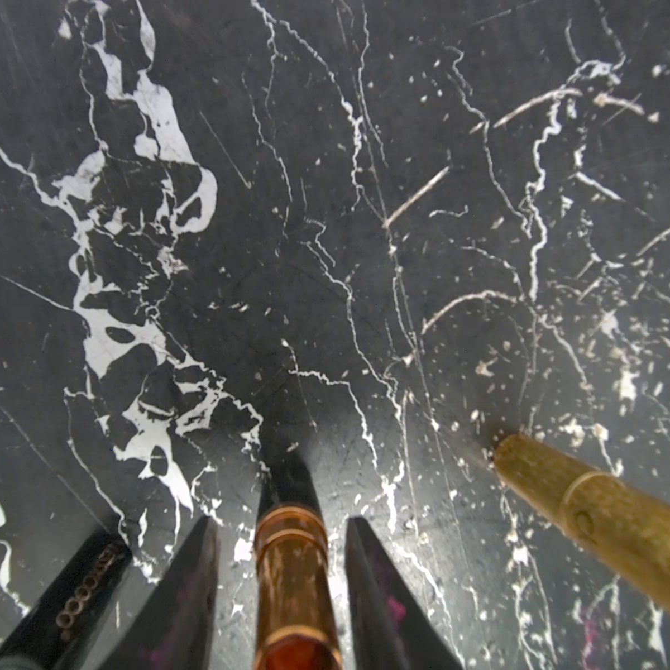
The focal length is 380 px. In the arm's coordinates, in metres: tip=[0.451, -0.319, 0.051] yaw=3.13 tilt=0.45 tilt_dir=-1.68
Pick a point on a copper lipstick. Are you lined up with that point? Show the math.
Copper lipstick: at (293, 573)
Spot straight below the gripper: (286, 539)
Error right in the image ≈ 0.001 m
Error up in the image ≈ 0.001 m
Image right, in the arm's axes = (cos(yaw), sin(yaw)) = (cos(3.13), sin(3.13)) = (-1.000, 0.012)
Image up, in the arm's axes = (-sin(yaw), cos(yaw)) = (-0.012, -1.000)
Move = error right × image right + error up × image up = 0.001 × (-1.000, 0.012) + 0.001 × (-0.012, -1.000) = (-0.001, -0.001) m
New position = tip + move = (0.451, -0.319) + (-0.001, -0.001) = (0.450, -0.320) m
Length of the move = √((-0.001)² + (-0.001)²) = 0.001 m
Lined up (within 0.02 m)? 0.001 < 0.02, so yes
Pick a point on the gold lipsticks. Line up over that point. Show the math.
Gold lipsticks: at (631, 546)
Spot straight below the gripper: (286, 539)
Error right in the image ≈ 0.074 m
Error up in the image ≈ 0.006 m
Image right, in the arm's axes = (cos(yaw), sin(yaw)) = (cos(3.13), sin(3.13)) = (-1.000, 0.012)
Image up, in the arm's axes = (-sin(yaw), cos(yaw)) = (-0.012, -1.000)
Move = error right × image right + error up × image up = 0.074 × (-1.000, 0.012) + 0.006 × (-0.012, -1.000) = (-0.074, -0.005) m
New position = tip + move = (0.451, -0.319) + (-0.074, -0.005) = (0.377, -0.324) m
Length of the move = √((-0.074)² + (-0.005)²) = 0.074 m
Already lined up (within 0.02 m)? 0.074 ≥ 0.02, so no
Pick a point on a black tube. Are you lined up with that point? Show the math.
Black tube: at (74, 597)
Spot straight below the gripper: (286, 539)
Error right in the image ≈ -0.060 m
Error up in the image ≈ -0.022 m
Image right, in the arm's axes = (cos(yaw), sin(yaw)) = (cos(3.13), sin(3.13)) = (-1.000, 0.012)
Image up, in the arm's axes = (-sin(yaw), cos(yaw)) = (-0.012, -1.000)
Move = error right × image right + error up × image up = -0.060 × (-1.000, 0.012) + (-0.022) × (-0.012, -1.000) = (0.060, 0.021) m
New position = tip + move = (0.451, -0.319) + (0.060, 0.021) = (0.511, -0.298) m
Length of the move = √(0.060² + 0.021²) = 0.064 m
Lined up (within 0.02 m)? 0.064 ≥ 0.02, so no
